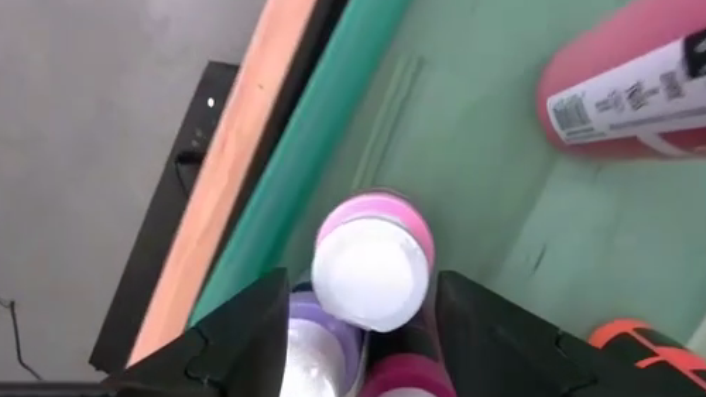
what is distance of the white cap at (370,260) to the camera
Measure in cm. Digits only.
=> 9.7
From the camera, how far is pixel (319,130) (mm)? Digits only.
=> 180
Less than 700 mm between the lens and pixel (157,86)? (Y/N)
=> N
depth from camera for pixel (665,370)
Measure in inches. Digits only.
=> 5.8
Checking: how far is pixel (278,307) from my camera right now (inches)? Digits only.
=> 3.4
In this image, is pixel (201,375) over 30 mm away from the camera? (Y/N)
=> Y
